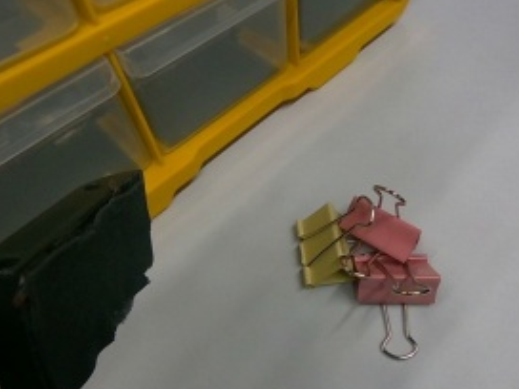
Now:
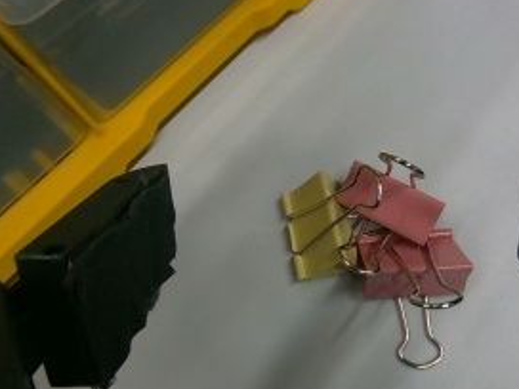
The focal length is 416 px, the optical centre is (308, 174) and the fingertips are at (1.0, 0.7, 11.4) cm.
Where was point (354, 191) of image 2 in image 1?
[353, 216]
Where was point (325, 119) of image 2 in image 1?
[332, 167]
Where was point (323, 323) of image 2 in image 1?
[323, 320]
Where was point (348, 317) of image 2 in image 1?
[343, 317]
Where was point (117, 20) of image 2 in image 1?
[187, 83]
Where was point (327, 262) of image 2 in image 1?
[330, 269]
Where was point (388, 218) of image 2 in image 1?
[377, 240]
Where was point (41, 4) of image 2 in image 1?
[154, 66]
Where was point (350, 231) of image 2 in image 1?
[348, 250]
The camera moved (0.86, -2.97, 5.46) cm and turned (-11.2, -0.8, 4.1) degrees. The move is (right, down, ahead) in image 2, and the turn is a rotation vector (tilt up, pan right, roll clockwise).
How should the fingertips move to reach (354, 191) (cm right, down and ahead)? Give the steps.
Same point in image 1: (353, 216)
Lens distortion: small
Without the rotation = (353, 216) rotated by (11.2, 0.8, -4.1) degrees = (359, 131)
Disparity in y = 131 − 191 = -60 px
Pixels from centre = 131 − 174 = -43 px
Depth = (focal length × move down − pixels from centre × move ahead) ÷ disparity = (416 × (-2.97) − (-43) × 5.46) ÷ (-60) = (-1235.52 − (-234.78)) ÷ (-60) = -1000.74 ÷ (-60) = 16.7 cm
Right of the camera = (x − centre x) × depth ÷ focal length = (354 − 308) × 16.7 ÷ 416 = 1.8 cm
Down from the camera = (y − centre y) × depth ÷ focal length = (191 − 174) × 16.7 ÷ 416 = 0.7 cm
From the fingertips = (right, down, depth) − fingertips = (1.8, 0.7, 16.7) − (1.0, 0.7, 11.4) = (0.8, 0.0, 5.3) cm
Between the fingers? no
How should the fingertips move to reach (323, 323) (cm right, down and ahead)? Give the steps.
Same point in image 1: (323, 320)
Lens distortion: small
Without the rotation = (323, 320) rotated by (11.2, 0.8, -4.1) degrees = (335, 232)
Disparity in y = 232 − 323 = -91 px
Pixels from centre = 232 − 174 = 58 px
Depth = (focal length × move down − pixels from centre × move ahead) ÷ disparity = (416 × (-2.97) − 58 × 5.46) ÷ (-91) = (-1235.52 − 316.68) ÷ (-91) = -1552.2 ÷ (-91) = 17.1 cm
Right of the camera = (x − centre x) × depth ÷ focal length = (323 − 308) × 17.1 ÷ 416 = 0.6 cm
Down from the camera = (y − centre y) × depth ÷ focal length = (323 − 174) × 17.1 ÷ 416 = 6.1 cm
From the fingertips = (right, down, depth) − fingertips = (0.6, 6.1, 17.1) − (1.0, 0.7, 11.4) = (-0.4, 5.4, 5.7) cm
Between the fingers? no
